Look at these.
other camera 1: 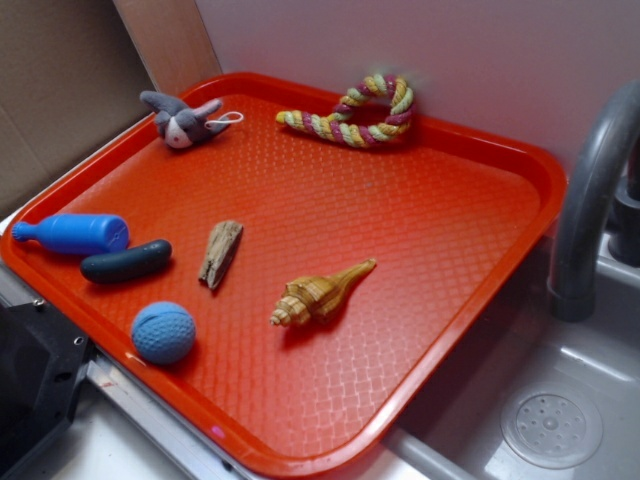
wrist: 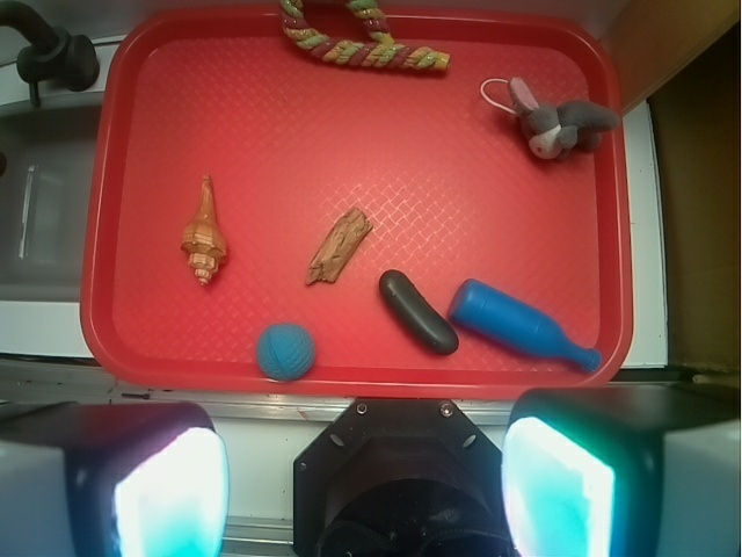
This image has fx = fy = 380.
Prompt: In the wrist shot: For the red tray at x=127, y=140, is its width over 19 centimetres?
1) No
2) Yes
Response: 2

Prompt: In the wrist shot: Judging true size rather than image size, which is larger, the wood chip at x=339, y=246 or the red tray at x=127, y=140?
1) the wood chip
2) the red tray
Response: 2

